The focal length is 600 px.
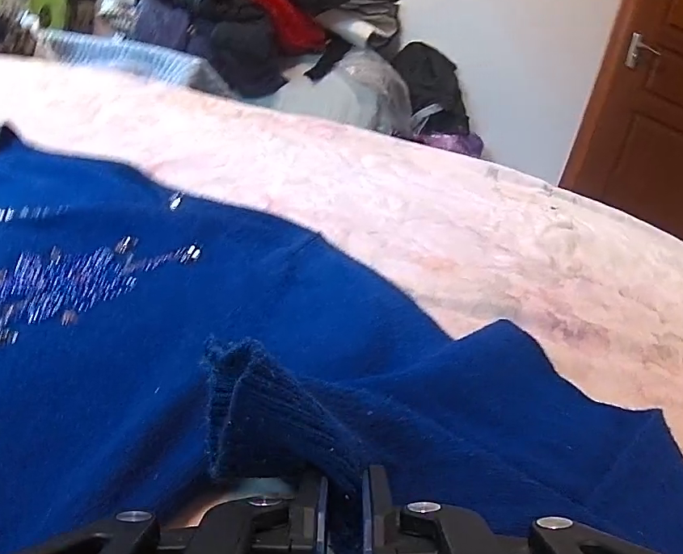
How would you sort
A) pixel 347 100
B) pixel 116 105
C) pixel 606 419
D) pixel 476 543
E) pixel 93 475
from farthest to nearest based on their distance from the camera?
1. pixel 347 100
2. pixel 116 105
3. pixel 606 419
4. pixel 93 475
5. pixel 476 543

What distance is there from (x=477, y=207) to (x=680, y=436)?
31.2 centimetres

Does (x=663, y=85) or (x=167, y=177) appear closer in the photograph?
(x=167, y=177)

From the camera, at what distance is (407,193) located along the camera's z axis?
521 mm

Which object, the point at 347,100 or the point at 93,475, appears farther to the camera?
the point at 347,100

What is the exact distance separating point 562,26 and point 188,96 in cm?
192.0

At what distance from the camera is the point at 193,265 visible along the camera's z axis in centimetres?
29.9

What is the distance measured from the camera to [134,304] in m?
0.255

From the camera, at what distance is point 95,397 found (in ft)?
0.632

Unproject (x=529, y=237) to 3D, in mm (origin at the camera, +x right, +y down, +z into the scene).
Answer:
(157, -35, 489)

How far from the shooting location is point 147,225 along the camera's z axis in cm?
32.4

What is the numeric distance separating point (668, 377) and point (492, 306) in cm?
11.4

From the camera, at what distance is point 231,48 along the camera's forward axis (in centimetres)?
173.7

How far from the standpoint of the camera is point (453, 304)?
0.331 m

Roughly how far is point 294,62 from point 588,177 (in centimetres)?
122.4

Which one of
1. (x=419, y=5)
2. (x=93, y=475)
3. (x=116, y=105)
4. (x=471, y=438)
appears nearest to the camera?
(x=93, y=475)

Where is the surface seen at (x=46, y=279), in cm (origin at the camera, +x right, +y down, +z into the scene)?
(-13.7, -0.2, 25.7)

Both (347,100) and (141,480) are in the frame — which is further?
(347,100)

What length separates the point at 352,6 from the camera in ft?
6.399

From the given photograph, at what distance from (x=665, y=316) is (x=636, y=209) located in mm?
2091

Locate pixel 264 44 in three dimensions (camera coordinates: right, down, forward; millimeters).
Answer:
(-239, -732, 1780)

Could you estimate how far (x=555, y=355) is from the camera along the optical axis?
304 millimetres

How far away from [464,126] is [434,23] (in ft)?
1.605
